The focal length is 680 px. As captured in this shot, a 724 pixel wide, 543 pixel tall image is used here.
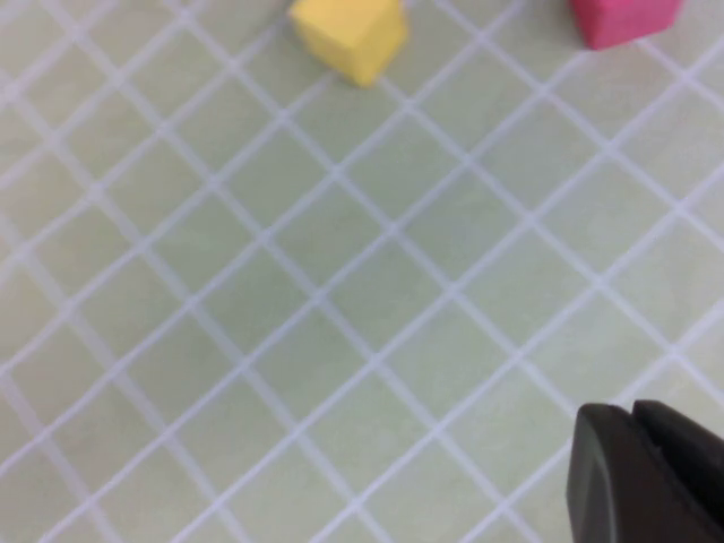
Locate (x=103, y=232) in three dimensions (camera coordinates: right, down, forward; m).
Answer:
(-0.128, -0.024, 0.345)

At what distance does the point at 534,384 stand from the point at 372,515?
90 millimetres

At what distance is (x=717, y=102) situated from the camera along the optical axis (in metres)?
0.310

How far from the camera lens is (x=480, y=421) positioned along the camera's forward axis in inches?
11.67

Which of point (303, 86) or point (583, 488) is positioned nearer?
point (583, 488)

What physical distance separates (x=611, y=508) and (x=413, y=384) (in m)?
0.224

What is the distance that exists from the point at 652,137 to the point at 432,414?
160mm

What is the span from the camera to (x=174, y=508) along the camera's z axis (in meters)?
0.310

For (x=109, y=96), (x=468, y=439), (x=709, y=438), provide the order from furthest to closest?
(x=109, y=96), (x=468, y=439), (x=709, y=438)

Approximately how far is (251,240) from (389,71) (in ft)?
0.353

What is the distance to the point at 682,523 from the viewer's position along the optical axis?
0.076 metres

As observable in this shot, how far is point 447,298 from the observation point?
12.24 inches

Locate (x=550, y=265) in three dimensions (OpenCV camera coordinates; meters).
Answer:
(0.086, -0.007, 0.307)

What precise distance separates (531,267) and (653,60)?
113 mm

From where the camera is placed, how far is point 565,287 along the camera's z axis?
0.303 metres

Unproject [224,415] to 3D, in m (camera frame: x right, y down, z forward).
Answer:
(-0.062, 0.062, 0.316)

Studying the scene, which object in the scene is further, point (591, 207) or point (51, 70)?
point (51, 70)

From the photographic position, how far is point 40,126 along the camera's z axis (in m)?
0.364

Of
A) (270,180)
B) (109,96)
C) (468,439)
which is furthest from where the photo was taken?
(109,96)

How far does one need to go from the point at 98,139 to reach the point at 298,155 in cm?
10.7

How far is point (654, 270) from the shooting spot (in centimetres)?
29.9

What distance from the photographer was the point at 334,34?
308mm
